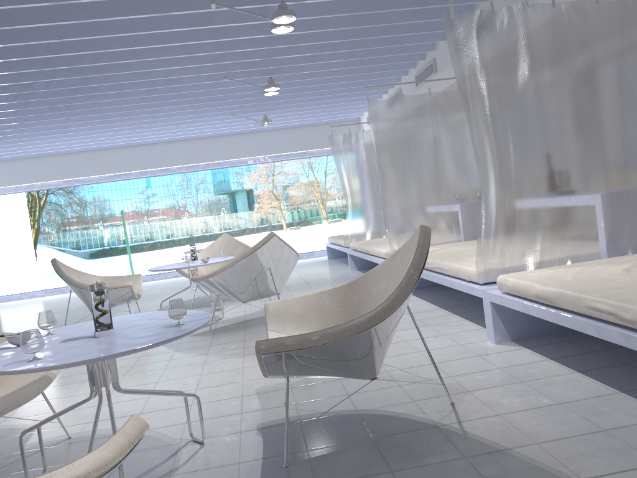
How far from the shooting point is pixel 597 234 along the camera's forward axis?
3.17m

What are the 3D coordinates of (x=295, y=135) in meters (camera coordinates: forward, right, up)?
(10.17, -0.42, 1.91)

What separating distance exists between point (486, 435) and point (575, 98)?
2109 mm

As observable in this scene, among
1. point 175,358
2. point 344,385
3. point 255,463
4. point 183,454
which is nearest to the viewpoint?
point 255,463

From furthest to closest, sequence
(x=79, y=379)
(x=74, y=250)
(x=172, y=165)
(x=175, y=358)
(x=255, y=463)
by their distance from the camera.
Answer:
(x=74, y=250) → (x=172, y=165) → (x=175, y=358) → (x=79, y=379) → (x=255, y=463)

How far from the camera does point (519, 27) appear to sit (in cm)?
308

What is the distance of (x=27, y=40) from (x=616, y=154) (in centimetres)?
426

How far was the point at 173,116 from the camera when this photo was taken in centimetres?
781

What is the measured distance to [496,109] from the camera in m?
3.08

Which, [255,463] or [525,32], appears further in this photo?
[525,32]

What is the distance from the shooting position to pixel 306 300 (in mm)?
2639

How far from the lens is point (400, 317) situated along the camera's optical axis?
6.60 feet

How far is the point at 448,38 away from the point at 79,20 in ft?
8.70

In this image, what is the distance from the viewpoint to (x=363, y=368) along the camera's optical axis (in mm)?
1999

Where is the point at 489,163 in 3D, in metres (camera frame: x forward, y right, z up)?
(3.12, 0.97, 0.43)

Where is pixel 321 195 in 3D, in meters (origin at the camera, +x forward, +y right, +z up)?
(12.05, 0.06, 0.96)

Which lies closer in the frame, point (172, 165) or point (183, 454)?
point (183, 454)

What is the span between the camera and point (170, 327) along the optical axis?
1930mm

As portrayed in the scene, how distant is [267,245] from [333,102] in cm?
470

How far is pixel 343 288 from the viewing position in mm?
2630

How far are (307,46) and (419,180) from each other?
1.78 meters

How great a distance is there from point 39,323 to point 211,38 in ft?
11.1

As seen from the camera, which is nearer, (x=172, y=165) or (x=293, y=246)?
(x=172, y=165)
